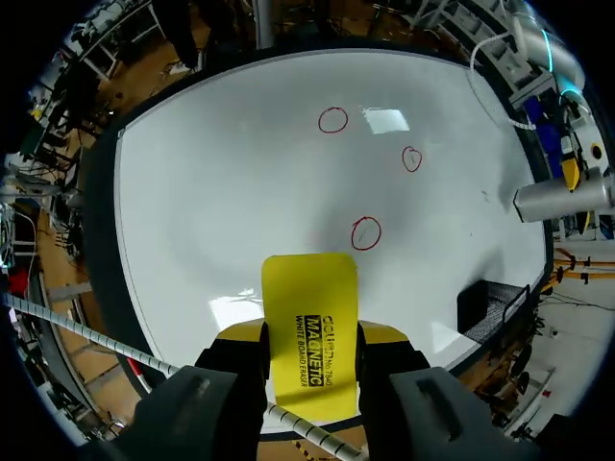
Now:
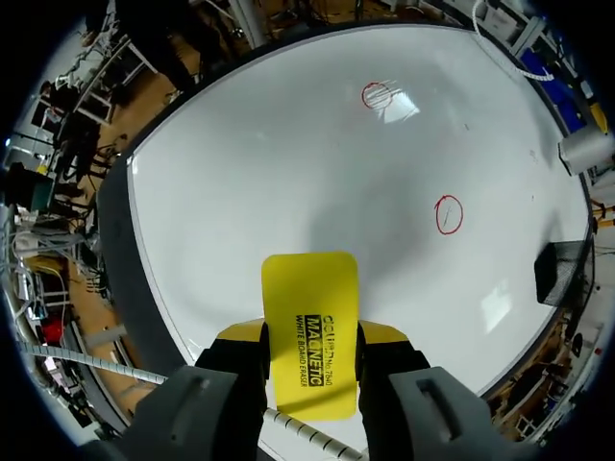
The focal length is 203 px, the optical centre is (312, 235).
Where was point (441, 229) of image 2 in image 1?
[355, 244]
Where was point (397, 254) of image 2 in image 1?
hidden
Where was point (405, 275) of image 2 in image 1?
hidden
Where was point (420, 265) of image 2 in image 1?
hidden
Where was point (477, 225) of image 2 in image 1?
[393, 248]
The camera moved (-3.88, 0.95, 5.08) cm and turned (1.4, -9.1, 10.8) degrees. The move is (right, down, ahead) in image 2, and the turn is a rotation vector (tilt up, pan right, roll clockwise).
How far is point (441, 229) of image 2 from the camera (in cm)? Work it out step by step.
In image 1: (355, 244)
Lens distortion: too large to triangulate
Depth by eye ≈ 16.7 cm
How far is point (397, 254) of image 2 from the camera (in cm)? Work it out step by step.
In image 1: hidden, so can't triangulate
Depth by eye ≈ 17.1 cm
